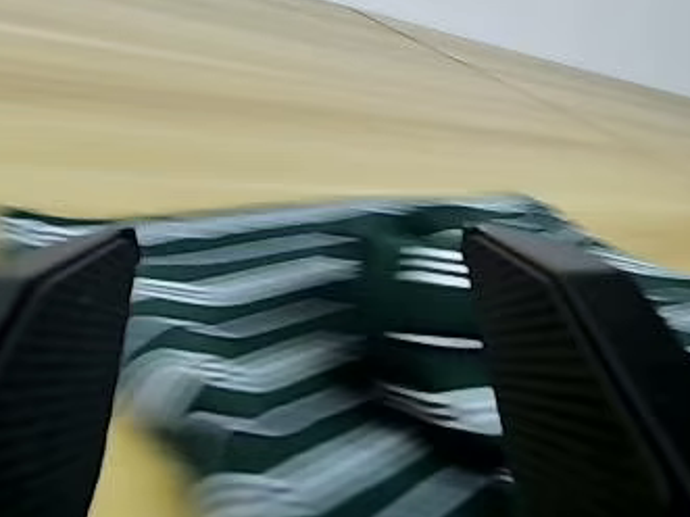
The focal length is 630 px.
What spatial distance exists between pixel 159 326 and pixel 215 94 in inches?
8.57

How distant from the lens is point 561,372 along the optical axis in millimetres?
73

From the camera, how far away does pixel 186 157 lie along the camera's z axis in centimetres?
28.1

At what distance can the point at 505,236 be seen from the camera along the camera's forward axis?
9.3 centimetres

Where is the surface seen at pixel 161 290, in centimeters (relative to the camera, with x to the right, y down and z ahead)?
(-5.5, 1.0, 18.6)

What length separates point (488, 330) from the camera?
3.80 inches

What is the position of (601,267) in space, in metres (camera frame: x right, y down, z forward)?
(0.029, 0.001, 0.079)

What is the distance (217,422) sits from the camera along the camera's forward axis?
153 millimetres

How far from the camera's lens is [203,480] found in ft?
0.460

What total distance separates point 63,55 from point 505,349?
314mm

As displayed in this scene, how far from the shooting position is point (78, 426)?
0.076 m

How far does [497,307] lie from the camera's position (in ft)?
0.299

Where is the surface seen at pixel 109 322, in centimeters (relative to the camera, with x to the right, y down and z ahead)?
(-3.3, 0.9, 8.5)

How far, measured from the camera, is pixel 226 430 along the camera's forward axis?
0.152 metres

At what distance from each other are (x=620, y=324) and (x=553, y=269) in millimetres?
10

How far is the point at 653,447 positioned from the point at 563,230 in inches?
11.97

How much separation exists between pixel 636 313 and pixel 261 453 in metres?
0.101
